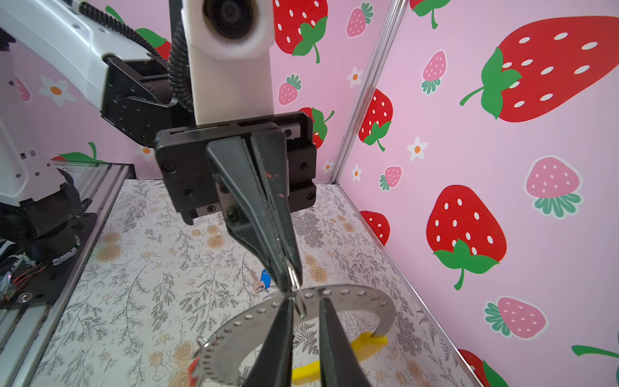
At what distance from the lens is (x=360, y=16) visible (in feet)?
2.15

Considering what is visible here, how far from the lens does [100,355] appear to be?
0.33 m

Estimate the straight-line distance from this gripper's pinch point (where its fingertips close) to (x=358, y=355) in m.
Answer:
0.08

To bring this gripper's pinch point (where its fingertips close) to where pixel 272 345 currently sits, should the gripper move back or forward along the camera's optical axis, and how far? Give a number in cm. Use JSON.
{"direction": "back", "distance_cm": 2.6}

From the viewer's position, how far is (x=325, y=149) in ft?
2.88

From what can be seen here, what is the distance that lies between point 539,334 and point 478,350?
0.12m

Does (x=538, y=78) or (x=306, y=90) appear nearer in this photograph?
(x=538, y=78)

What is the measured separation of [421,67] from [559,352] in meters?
0.63

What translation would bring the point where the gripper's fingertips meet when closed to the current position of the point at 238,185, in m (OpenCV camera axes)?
(-0.032, -0.052, 0.013)

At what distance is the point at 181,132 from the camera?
0.13 meters

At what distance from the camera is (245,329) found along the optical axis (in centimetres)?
10.7

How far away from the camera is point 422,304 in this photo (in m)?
0.55

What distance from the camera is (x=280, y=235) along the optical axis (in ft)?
0.32

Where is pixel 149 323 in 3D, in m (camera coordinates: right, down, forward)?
(-0.269, 0.217, 0.372)

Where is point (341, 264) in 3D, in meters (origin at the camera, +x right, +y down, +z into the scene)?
(0.096, 0.191, 0.586)

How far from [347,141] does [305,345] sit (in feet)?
2.17

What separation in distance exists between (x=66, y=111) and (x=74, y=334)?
1.699 feet

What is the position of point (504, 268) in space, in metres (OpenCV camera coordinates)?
(0.394, 0.149, 0.431)

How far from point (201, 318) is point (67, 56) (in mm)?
392

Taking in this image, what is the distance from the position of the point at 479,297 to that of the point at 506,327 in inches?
2.29

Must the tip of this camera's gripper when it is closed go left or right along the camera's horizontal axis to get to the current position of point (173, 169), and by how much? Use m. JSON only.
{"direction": "left", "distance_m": 0.074}

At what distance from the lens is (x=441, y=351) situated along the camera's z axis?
469 millimetres

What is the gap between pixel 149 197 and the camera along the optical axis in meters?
0.59

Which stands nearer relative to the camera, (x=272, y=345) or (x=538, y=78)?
(x=272, y=345)

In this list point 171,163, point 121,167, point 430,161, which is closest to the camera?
point 171,163

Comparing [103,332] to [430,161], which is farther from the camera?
[430,161]

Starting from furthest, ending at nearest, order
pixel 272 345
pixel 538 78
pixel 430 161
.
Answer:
pixel 430 161 > pixel 538 78 > pixel 272 345
